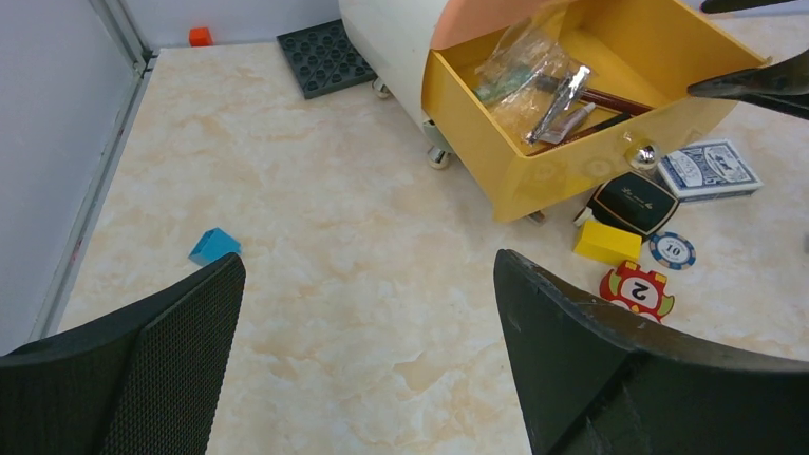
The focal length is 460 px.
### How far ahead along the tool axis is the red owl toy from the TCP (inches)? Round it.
about 5 inches

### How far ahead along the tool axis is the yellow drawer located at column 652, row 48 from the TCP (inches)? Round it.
about 11 inches

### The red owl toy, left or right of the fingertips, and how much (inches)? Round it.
9 inches right

